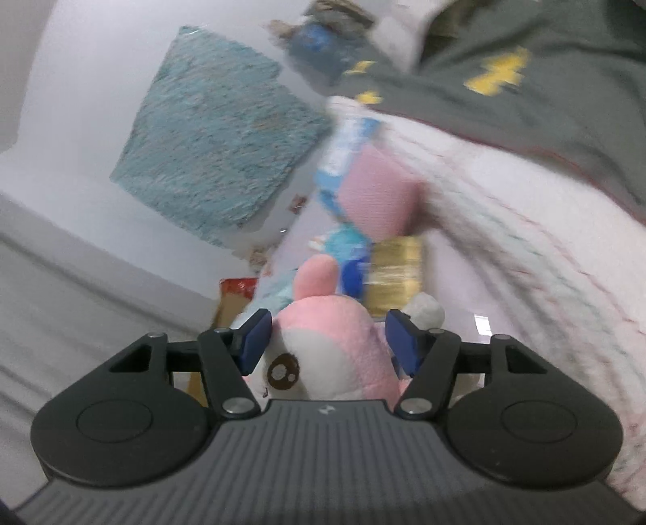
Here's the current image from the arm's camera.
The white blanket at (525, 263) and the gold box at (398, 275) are 128 mm apart.
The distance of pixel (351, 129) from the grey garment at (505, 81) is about 204 mm.
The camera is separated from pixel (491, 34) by 238 mm.
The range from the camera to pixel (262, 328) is 120 mm.
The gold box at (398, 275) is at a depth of 267 mm.
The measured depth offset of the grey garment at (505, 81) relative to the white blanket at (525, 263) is 56 mm.
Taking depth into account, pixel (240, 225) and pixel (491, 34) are 1814 mm apart.
